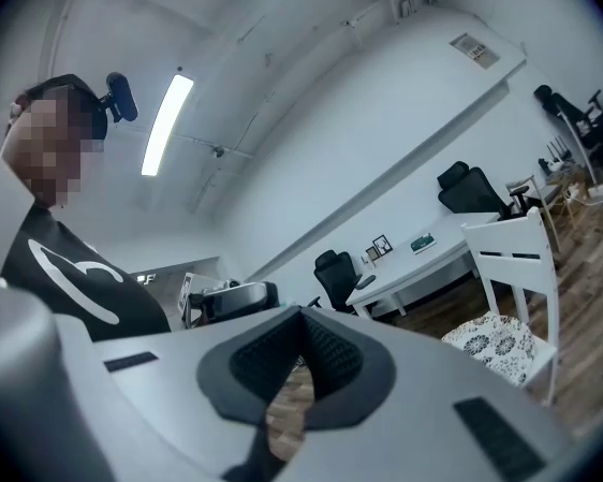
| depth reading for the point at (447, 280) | 1.3 m |
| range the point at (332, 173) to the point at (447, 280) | 1.7 m |
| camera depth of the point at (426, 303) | 1.4 m |
